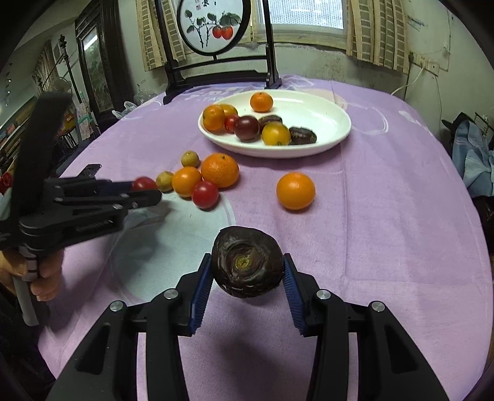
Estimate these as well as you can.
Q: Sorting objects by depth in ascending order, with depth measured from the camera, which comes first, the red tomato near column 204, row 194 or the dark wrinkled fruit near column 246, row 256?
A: the dark wrinkled fruit
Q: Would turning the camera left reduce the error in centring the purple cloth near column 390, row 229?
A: no
